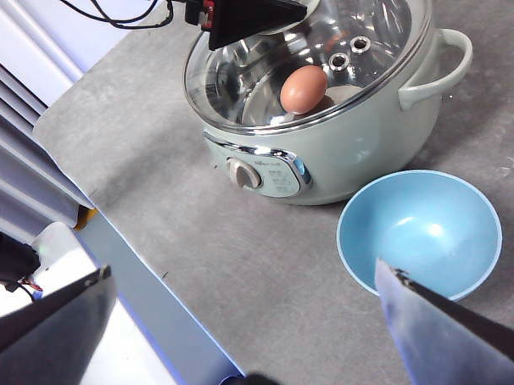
(1) Tell me which way, left or right, the TCP should go for the brown egg at (304, 88).
Solution: right
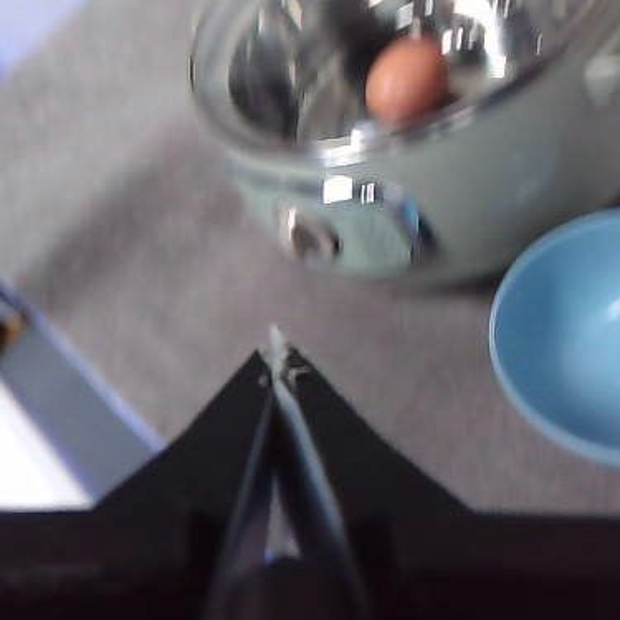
(2) Tell me which way, left or right, the TCP should go for the pot at (480, 159).
Solution: right
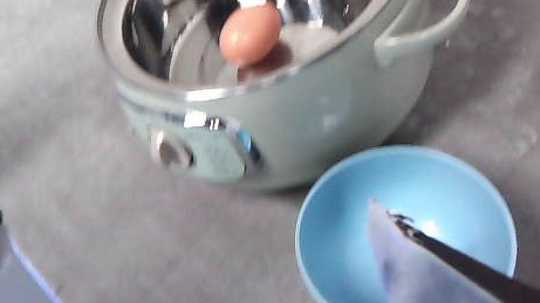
(3) Tell me which way, left or right, the TCP should go for the brown egg.
Solution: right
